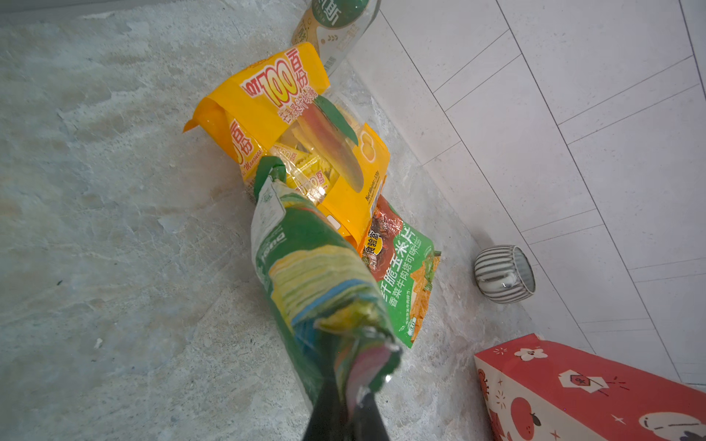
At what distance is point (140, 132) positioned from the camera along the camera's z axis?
187 mm

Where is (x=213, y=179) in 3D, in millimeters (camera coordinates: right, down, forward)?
(-110, -44, 211)

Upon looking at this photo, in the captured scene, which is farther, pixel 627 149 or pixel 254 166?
pixel 627 149

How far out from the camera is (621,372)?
27.7cm

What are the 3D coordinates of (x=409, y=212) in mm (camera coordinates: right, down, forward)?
(111, -33, 400)

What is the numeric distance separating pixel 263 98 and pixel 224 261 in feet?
0.39

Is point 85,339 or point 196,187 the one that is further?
point 196,187

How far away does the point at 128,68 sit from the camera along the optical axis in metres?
0.20

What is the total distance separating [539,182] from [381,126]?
1.031 feet

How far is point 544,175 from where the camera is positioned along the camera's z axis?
1.472ft

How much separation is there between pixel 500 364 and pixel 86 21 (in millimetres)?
550

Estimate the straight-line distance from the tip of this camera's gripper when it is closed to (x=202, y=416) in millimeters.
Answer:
125

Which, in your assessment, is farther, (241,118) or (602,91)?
(602,91)

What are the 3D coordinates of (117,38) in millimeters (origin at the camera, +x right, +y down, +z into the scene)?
(-181, -149, 200)

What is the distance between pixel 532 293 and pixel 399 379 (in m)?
0.32

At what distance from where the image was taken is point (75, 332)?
0.446 ft

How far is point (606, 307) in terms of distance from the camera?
56.4cm

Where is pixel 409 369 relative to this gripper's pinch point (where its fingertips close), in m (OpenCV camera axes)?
(0.082, 0.099, 0.198)

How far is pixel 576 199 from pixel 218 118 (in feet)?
1.93

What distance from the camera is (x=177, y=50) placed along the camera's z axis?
22.9cm

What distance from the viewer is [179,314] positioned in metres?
0.17

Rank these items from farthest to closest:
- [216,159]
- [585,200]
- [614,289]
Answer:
[614,289] → [585,200] → [216,159]

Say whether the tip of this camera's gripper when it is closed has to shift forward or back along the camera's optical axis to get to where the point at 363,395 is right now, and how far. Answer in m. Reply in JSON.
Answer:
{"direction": "back", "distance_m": 0.020}

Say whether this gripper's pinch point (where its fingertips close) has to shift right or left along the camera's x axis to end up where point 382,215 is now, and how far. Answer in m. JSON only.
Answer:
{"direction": "right", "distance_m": 0.049}

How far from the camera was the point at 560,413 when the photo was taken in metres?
0.25

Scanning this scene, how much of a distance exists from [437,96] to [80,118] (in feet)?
1.52

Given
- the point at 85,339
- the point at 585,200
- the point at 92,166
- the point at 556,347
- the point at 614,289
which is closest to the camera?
the point at 85,339
